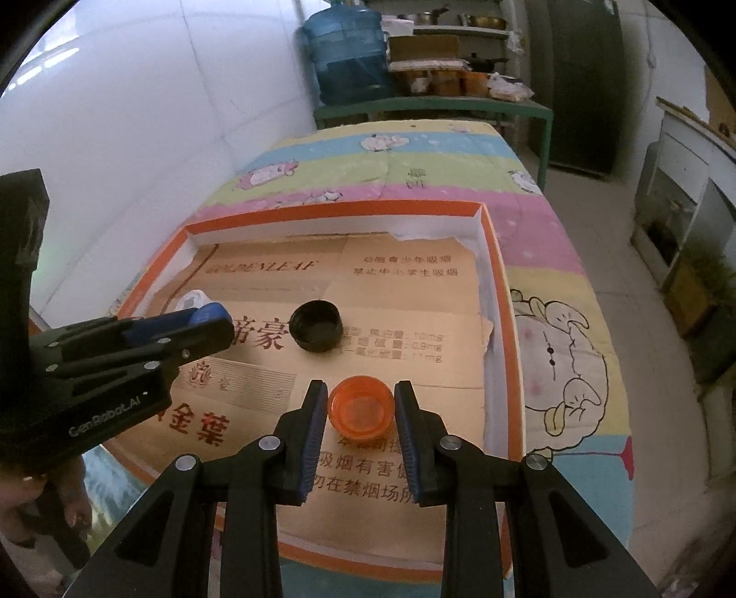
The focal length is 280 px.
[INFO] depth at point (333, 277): 8 inches
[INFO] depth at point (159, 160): 12 inches
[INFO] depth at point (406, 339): 6 inches
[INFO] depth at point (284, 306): 7 inches
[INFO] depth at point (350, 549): 4 inches
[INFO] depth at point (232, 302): 8 inches
